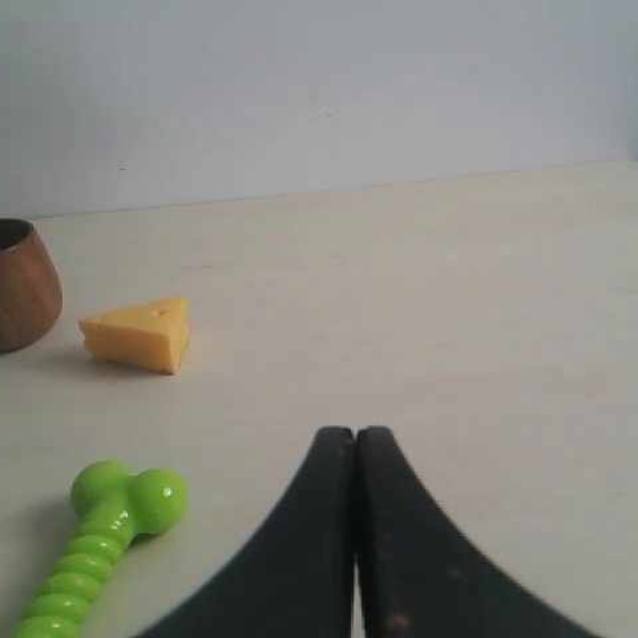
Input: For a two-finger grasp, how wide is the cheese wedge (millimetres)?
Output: 41 mm.
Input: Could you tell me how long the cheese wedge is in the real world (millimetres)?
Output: 68 mm.
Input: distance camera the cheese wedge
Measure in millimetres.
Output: 424 mm.
